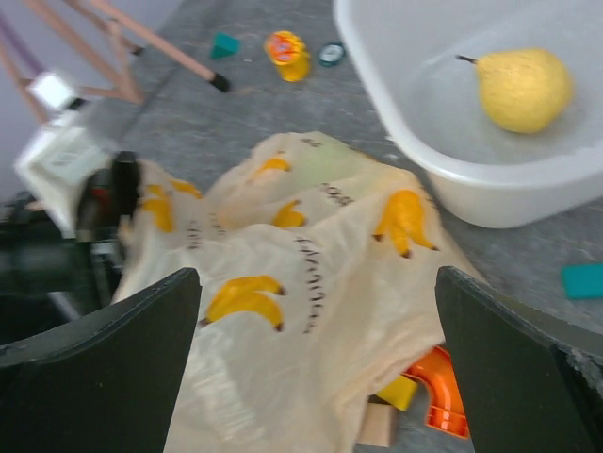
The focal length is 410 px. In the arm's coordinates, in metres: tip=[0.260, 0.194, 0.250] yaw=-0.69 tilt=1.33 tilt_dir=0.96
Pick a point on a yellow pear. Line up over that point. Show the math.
Yellow pear: pixel (524, 75)
Where the gripper would land: (394, 341)
Offset right in the picture ≈ 0.127 m
Offset up in the picture ≈ 0.212 m
Picture right, in the arm's axes = (cos(yaw), sin(yaw)) = (cos(-0.69), sin(-0.69)) = (0.771, -0.637)
Picture up, in the arm's axes = (-sin(yaw), cos(yaw)) = (0.637, 0.771)
Move = offset right · picture right + offset up · picture up = 0.127 · (0.771, -0.637) + 0.212 · (0.637, 0.771) = (0.233, 0.083) m
New position = tip + move = (0.260, 0.194) + (0.233, 0.083) = (0.493, 0.277) m
Distance to move = √(0.233² + 0.083²) = 0.247 m
Lined up before moving (within 0.02 m)? 0.247 ≥ 0.02, so no
